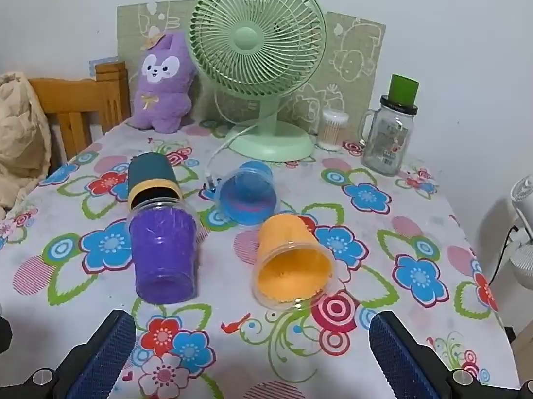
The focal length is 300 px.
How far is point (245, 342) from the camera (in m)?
0.249
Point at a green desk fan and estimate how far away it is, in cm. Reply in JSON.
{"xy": [258, 35], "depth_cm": 35.0}
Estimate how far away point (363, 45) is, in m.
0.501
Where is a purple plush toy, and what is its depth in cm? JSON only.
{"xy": [161, 105], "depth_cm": 55.1}
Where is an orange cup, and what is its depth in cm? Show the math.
Position in the image: (293, 269)
Endpoints: (288, 306), (299, 218)
Size in pixels = √((299 − 288)² + (306 − 218)²) = 89 px
Real size ≈ 8.8 cm
Distance = focal length × real size ÷ size in pixels = 300 × 8.8 ÷ 89 = 29.7 cm
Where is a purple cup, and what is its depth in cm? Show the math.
Position in the image: (163, 227)
Endpoints: (159, 198), (172, 302)
Size in pixels = √((172 − 159)² + (302 − 198)²) = 105 px
Real size ≈ 9.8 cm
Distance = focal length × real size ÷ size in pixels = 300 × 9.8 ÷ 105 = 28.0 cm
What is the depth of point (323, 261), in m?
0.265
